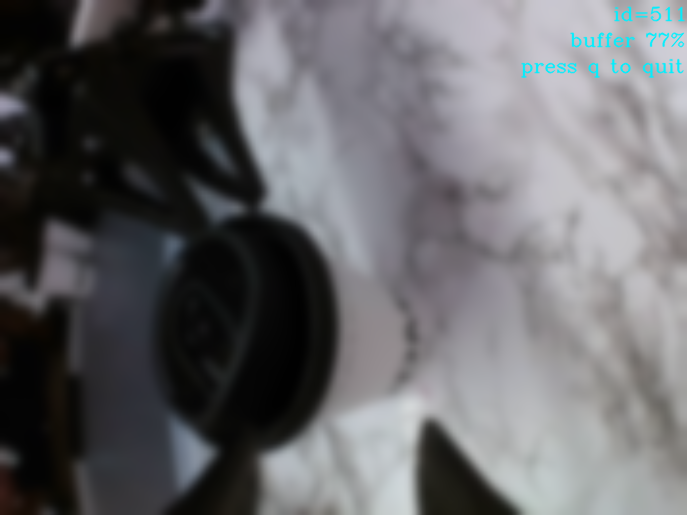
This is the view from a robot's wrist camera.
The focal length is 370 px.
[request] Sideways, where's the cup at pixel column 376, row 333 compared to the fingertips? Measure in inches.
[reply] 0.6 inches right
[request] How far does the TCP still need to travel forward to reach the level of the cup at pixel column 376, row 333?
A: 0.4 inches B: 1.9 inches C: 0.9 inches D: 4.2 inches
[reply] B
